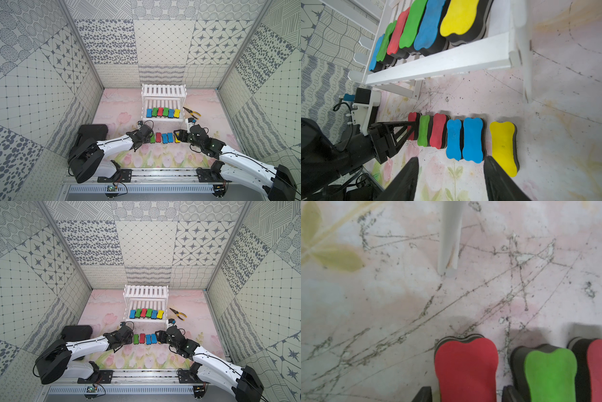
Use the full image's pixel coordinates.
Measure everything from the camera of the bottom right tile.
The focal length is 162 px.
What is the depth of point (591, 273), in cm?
13.4
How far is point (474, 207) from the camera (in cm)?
11.9
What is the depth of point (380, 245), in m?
0.107
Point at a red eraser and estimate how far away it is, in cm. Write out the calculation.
Pixel: (466, 363)
Edges: (440, 395), (495, 393)
Span in pixels = √((495 − 440)² + (395 − 393)²) = 55 px
Actual span ≈ 3.1 cm
Depth = focal length × actual span ÷ span in pixels = 162 × 3.1 ÷ 55 = 9.1 cm
